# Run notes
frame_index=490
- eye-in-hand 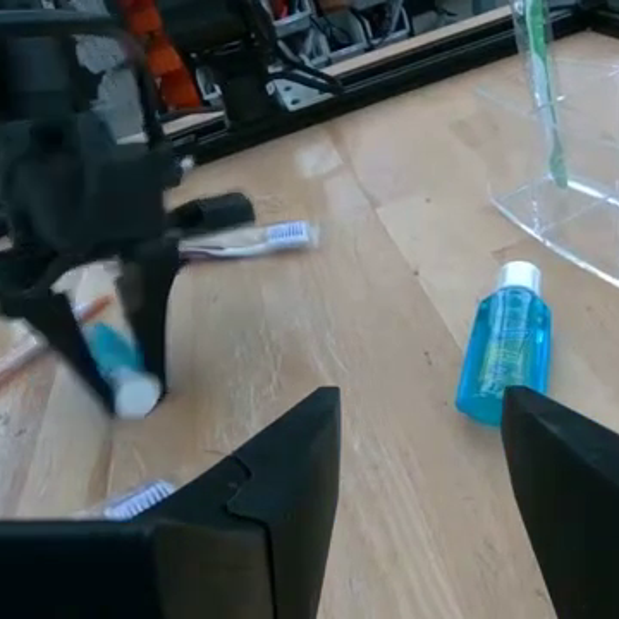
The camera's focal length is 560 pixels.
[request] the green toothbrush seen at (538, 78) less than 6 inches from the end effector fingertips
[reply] no
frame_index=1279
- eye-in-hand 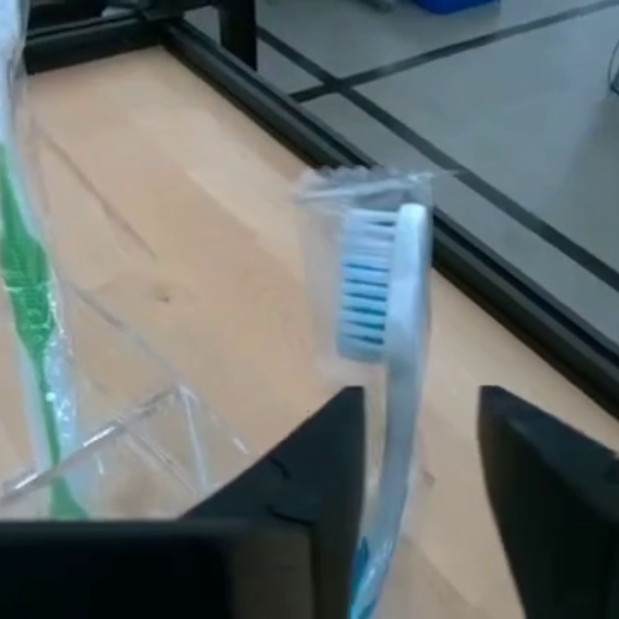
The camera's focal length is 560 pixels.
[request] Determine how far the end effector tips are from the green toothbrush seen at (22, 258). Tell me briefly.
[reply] roughly 4.7 inches
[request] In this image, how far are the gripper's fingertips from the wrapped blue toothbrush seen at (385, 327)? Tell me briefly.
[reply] I estimate 0.8 inches.
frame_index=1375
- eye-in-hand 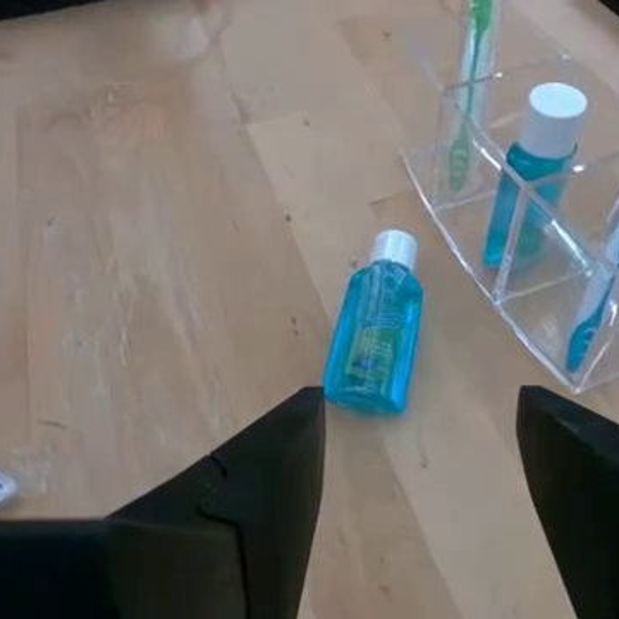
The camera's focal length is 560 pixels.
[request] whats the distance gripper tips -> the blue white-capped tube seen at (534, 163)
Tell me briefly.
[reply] Distance is 6.1 inches.
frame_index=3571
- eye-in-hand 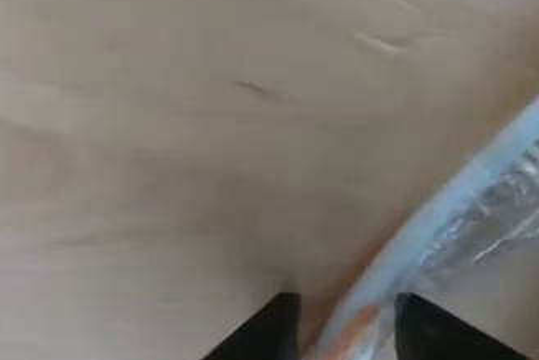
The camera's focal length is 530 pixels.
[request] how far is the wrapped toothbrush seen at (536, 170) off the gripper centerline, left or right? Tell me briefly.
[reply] Around 1.2 inches to the right.
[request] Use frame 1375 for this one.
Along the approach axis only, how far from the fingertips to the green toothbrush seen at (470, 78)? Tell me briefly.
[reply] 8.7 inches ahead.
